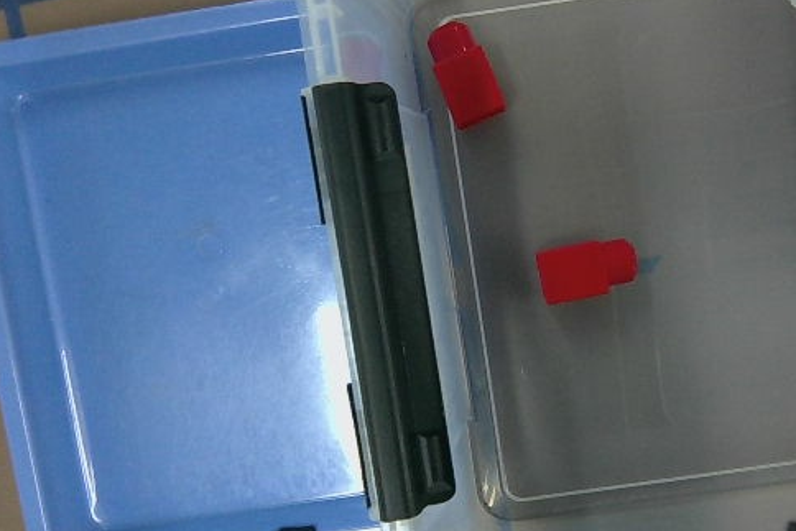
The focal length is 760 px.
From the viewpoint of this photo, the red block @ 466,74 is 43.2 cm away.
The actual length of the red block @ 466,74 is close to 5.8 cm.
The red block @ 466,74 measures 3.2 cm across.
